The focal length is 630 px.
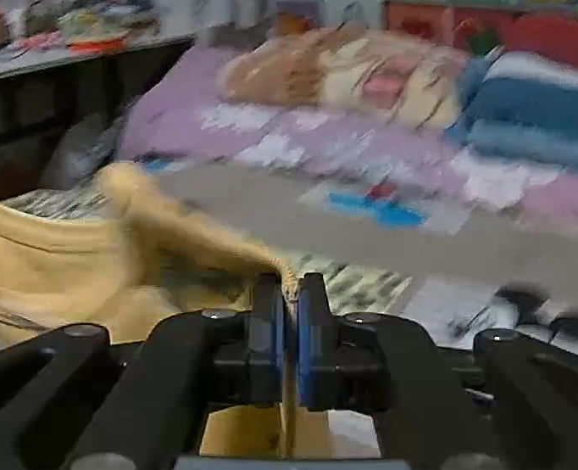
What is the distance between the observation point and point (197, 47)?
6.058ft

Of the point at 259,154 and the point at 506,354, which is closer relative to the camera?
the point at 506,354

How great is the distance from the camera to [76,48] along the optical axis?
65.12 inches

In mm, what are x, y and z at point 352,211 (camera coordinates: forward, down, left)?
(1090, -40, -110)

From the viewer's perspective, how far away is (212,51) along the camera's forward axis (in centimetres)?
172.9

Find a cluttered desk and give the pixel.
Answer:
(15, 40)

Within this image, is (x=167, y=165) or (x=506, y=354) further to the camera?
(x=167, y=165)

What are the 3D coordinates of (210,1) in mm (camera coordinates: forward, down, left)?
(1728, -669, 229)

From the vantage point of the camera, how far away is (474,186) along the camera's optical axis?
1.087m

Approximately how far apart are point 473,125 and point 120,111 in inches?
53.04

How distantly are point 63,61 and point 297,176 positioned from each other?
77.7 centimetres

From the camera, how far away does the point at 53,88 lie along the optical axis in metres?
2.248

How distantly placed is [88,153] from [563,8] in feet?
4.405

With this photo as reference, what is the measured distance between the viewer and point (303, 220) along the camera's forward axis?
106.6 cm

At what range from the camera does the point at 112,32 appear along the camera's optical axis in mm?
1737

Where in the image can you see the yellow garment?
(15, 254)

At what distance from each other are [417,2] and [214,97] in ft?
1.880

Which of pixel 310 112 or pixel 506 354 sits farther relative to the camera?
pixel 310 112

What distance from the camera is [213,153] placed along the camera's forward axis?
53.44 inches
